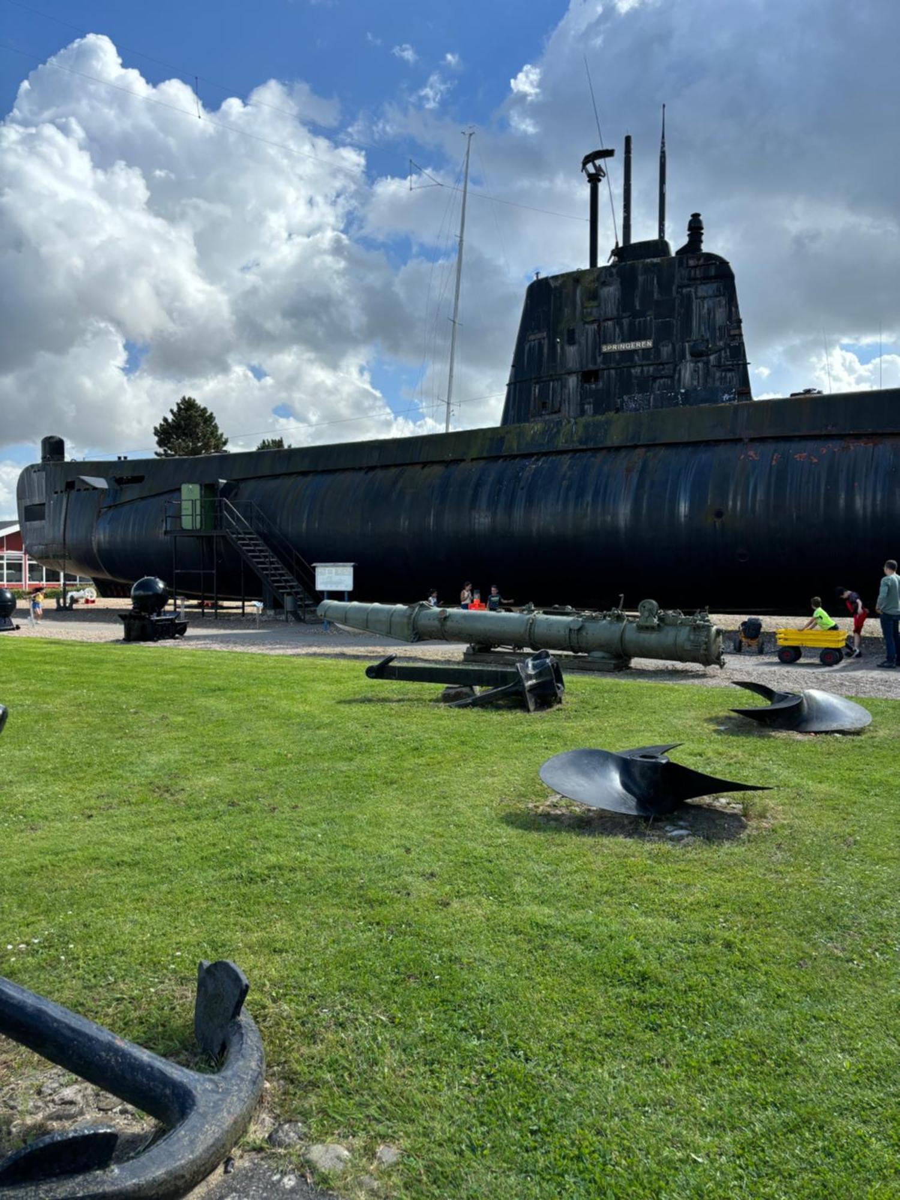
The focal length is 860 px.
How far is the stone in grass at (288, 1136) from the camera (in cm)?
238.3
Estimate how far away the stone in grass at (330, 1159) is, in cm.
228.7
